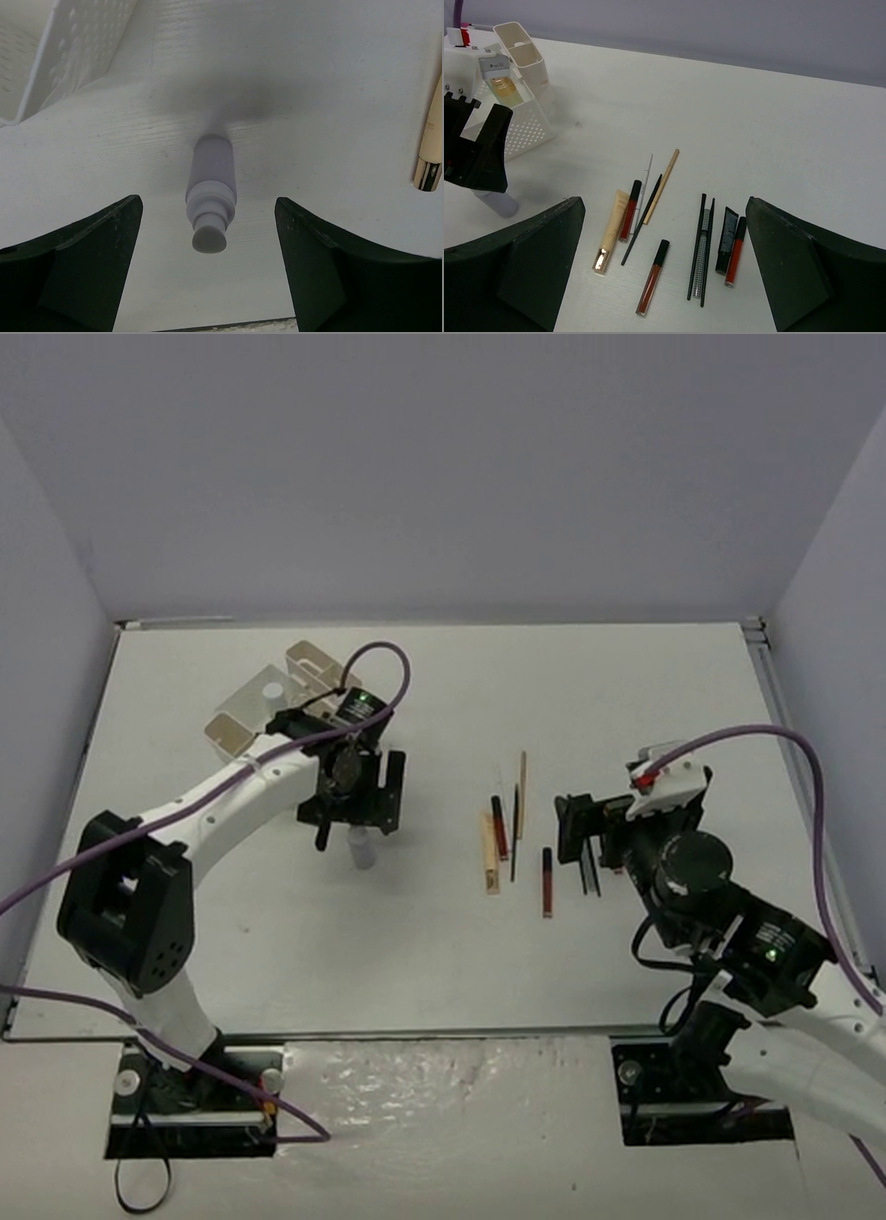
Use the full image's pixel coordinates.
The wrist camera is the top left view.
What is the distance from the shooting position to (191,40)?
180 millimetres

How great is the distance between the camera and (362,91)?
20.0cm

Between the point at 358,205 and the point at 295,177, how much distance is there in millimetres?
72

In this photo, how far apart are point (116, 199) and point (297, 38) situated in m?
0.20

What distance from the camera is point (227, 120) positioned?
8.21 inches

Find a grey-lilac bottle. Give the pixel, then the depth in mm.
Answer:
(211, 197), 143 mm

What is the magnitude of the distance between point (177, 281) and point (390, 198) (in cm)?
23.2

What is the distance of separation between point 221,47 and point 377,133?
142 millimetres

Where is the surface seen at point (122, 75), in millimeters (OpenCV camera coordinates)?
(-68, -67, 190)

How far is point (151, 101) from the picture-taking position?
20.0cm

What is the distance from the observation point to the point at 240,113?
20.6 cm

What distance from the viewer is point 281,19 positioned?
17.6 centimetres

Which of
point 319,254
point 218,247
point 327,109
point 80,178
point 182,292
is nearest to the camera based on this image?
point 319,254

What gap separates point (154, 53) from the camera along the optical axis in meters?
0.18

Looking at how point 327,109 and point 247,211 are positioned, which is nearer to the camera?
point 327,109

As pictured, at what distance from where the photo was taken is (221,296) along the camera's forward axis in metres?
0.31

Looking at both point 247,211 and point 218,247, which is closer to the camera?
point 218,247

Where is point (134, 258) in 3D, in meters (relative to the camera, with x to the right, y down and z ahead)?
(-0.087, 0.091, 0.278)
